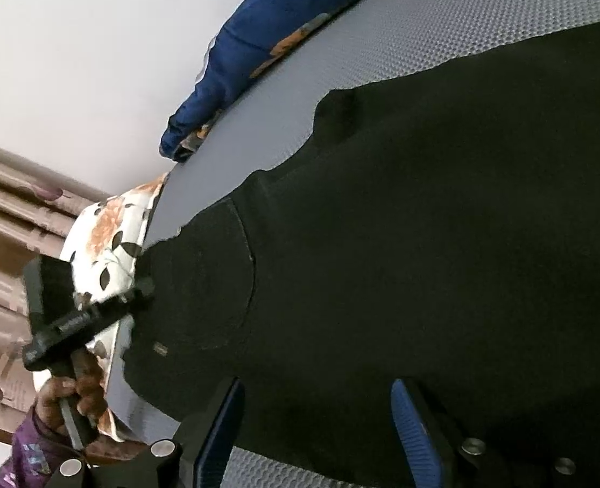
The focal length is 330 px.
**How much distance separates the camera from pixel <445, 418>?**
7.6 centimetres

**How much distance separates the camera from pixel <236, 308>?**
21.4 centimetres

**How much distance separates the camera from pixel <315, 378>?**
14.1 centimetres

**How much distance separates the camera from pixel <443, 44>?**
18.6 centimetres

**How much distance separates the camera from pixel <465, 297>?**
10.4 centimetres

**How much distance separates the camera from pixel <75, 82>?**
61.2 centimetres

